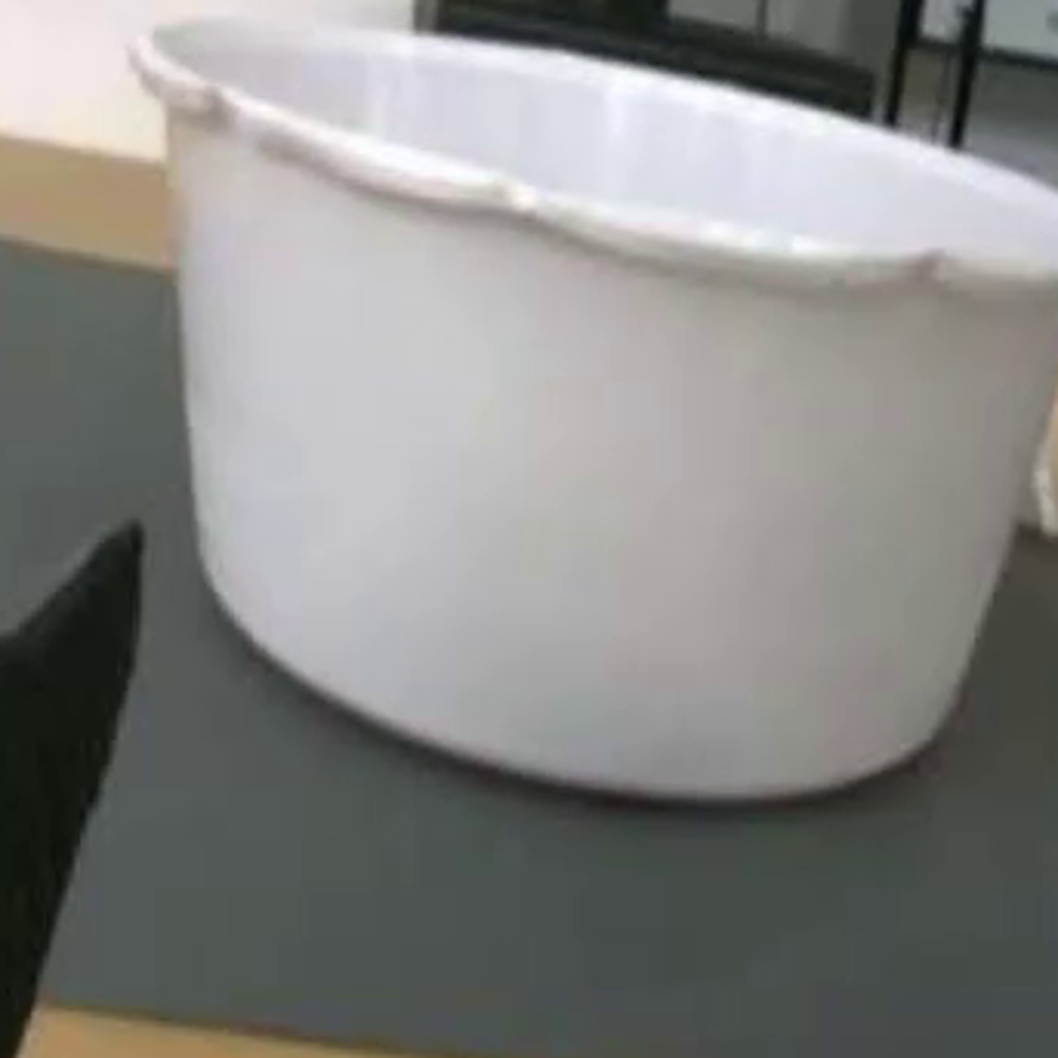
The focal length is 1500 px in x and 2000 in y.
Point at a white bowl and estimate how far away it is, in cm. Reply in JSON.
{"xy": [624, 390], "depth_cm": 25.4}
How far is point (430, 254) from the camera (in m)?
0.25
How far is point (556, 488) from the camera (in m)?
0.26
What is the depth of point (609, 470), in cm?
26.0
